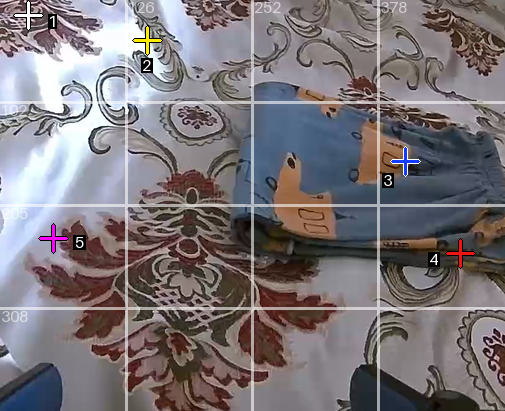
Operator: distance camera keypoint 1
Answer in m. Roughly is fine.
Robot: 0.36
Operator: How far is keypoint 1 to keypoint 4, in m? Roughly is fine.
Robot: 0.41
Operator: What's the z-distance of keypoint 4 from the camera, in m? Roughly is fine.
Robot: 0.28
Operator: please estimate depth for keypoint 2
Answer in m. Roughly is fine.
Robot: 0.46
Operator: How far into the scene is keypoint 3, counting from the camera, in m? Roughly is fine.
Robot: 0.33
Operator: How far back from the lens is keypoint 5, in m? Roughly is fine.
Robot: 0.24
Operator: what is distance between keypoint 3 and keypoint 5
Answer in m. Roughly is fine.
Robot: 0.26
